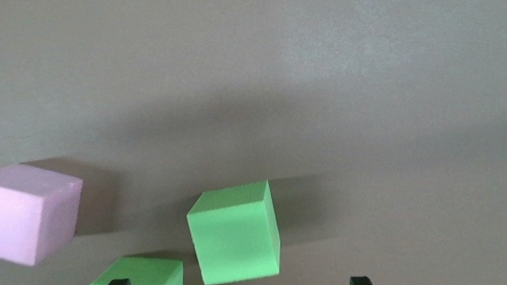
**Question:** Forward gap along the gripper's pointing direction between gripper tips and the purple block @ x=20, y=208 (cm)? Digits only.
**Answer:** 12.2

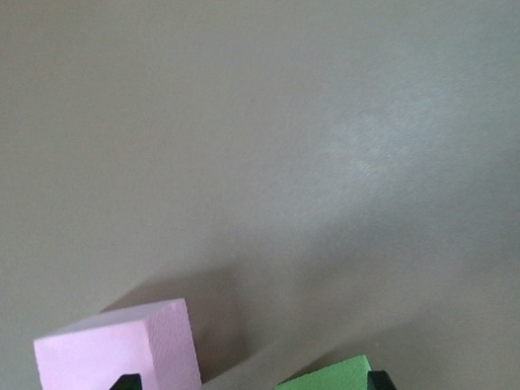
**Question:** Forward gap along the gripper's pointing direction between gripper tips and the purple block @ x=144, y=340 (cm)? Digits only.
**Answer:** 2.7

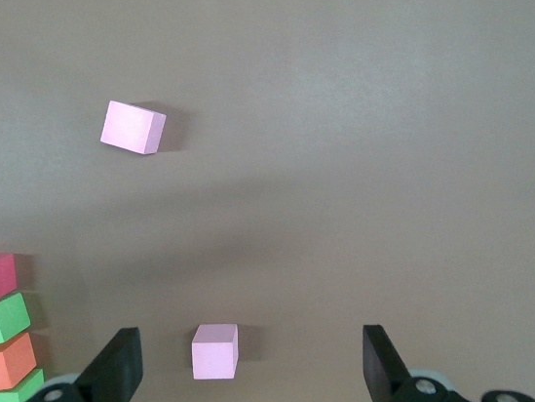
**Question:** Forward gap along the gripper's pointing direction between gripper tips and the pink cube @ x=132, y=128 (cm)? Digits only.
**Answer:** 36.9

